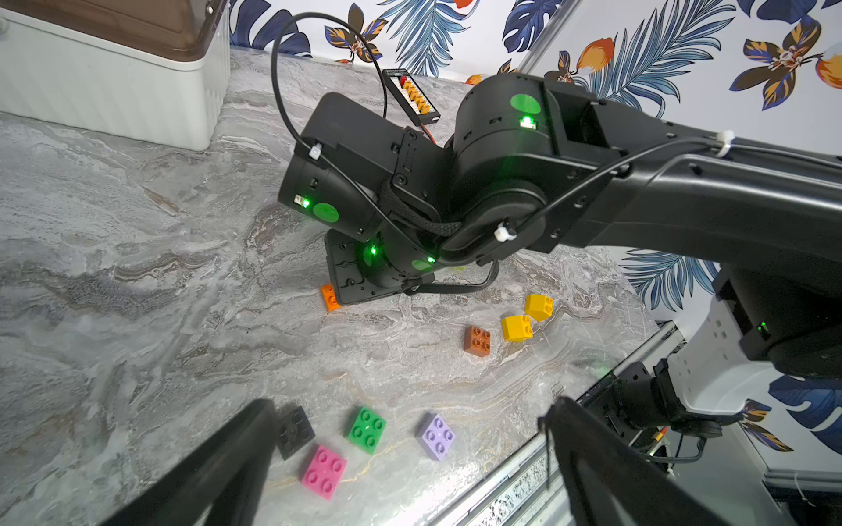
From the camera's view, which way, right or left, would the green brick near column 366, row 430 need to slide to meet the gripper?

Right

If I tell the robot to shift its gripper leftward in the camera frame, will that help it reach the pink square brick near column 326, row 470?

Yes

